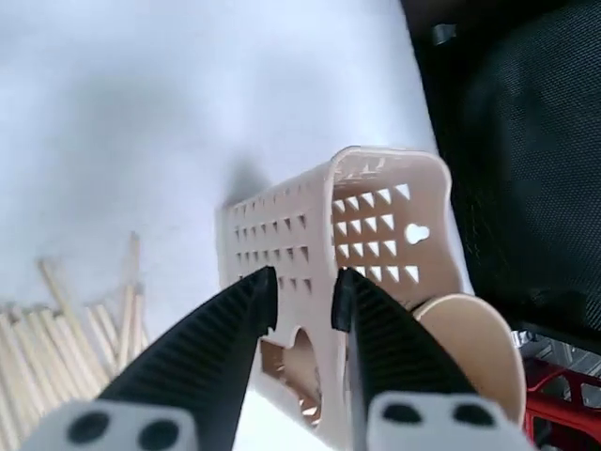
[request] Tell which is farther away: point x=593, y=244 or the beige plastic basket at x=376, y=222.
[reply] point x=593, y=244
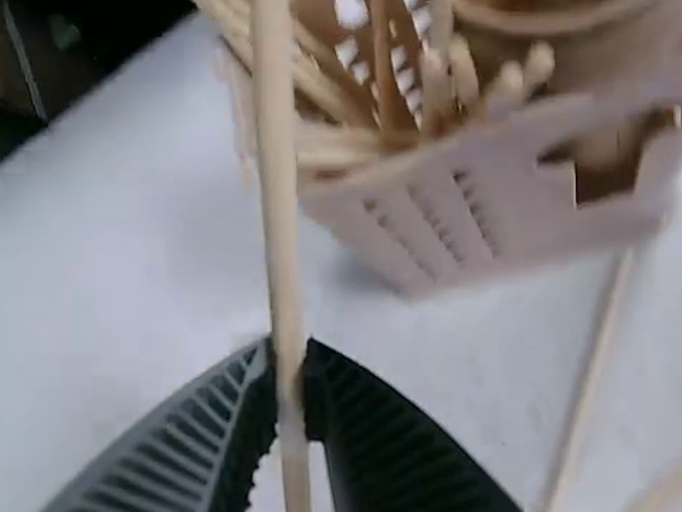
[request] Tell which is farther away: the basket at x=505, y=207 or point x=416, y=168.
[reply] the basket at x=505, y=207
